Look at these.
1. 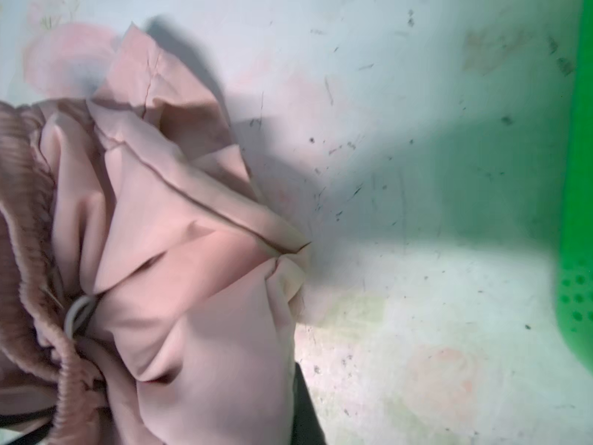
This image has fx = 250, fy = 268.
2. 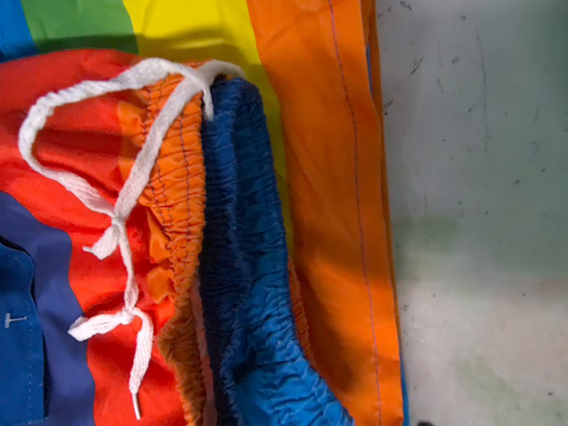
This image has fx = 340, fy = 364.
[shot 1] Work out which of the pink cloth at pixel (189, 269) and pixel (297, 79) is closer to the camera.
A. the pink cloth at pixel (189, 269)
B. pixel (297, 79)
A. the pink cloth at pixel (189, 269)
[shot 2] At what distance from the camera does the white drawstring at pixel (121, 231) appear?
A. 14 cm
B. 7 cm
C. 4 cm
A. 14 cm
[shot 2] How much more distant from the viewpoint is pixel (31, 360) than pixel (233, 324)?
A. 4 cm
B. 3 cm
A. 4 cm
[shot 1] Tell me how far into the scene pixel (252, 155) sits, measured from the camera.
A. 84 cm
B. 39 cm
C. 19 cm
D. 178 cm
C. 19 cm
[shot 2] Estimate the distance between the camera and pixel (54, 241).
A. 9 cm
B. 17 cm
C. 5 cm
B. 17 cm
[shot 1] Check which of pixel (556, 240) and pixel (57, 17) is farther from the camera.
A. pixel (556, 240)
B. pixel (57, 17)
B. pixel (57, 17)
